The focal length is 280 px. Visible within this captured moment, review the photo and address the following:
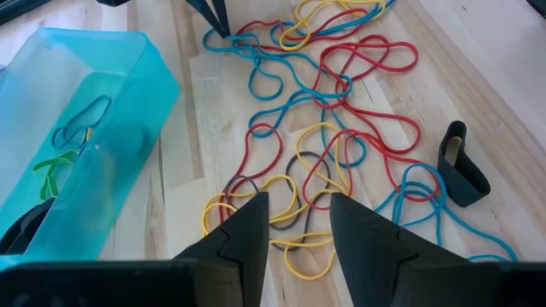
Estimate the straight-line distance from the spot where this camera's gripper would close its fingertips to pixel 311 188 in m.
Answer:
0.115

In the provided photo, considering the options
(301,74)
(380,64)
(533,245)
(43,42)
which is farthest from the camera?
(43,42)

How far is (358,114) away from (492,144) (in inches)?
3.88

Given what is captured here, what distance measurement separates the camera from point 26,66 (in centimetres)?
31.6

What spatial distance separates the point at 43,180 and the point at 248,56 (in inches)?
10.71

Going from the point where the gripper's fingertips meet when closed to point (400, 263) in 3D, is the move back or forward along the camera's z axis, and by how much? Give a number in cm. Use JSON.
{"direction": "back", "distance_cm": 5.2}

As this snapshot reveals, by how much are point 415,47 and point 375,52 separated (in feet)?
0.110

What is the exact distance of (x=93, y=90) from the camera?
0.348 m

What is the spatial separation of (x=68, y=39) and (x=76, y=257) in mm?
236

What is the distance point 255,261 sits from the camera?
2.84 inches

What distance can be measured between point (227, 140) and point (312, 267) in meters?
0.137

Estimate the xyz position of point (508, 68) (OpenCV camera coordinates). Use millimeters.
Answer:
(186, -70, 218)

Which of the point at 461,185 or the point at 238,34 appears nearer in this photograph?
the point at 461,185

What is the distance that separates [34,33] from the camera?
30.4 centimetres

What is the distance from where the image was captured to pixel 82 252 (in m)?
0.239

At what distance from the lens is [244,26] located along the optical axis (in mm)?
317

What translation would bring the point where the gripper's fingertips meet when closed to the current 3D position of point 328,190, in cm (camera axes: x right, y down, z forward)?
(3.1, 0.8, 10.5)

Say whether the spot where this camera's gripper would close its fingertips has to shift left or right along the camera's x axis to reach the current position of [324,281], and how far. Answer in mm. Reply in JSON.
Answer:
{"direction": "right", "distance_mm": 25}

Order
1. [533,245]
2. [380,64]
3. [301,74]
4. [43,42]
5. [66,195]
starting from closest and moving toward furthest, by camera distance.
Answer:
[533,245] → [66,195] → [380,64] → [301,74] → [43,42]

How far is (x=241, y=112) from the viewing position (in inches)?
10.73

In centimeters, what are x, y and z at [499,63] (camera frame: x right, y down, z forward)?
(18.2, -7.5, 22.2)

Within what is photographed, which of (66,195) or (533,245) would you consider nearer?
(533,245)

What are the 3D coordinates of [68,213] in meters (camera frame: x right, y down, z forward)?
(-0.165, 0.046, 0.218)

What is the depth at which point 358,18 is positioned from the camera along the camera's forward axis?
278 mm

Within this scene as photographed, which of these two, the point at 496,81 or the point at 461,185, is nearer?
the point at 461,185

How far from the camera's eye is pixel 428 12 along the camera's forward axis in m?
0.258
